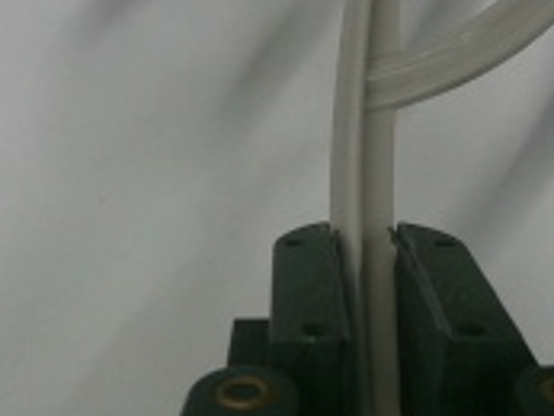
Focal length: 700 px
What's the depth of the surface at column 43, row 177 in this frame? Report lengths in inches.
6.9
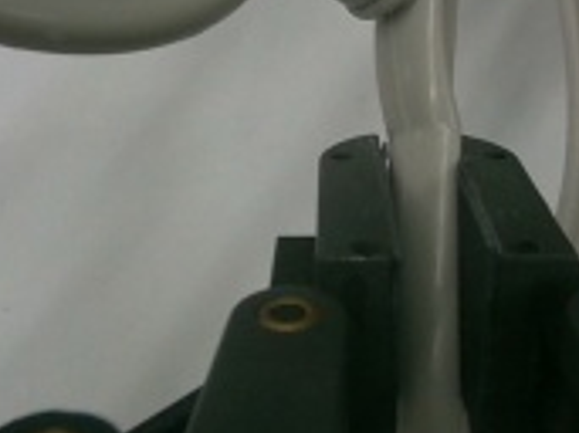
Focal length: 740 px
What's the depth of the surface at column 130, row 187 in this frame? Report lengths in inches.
7.2
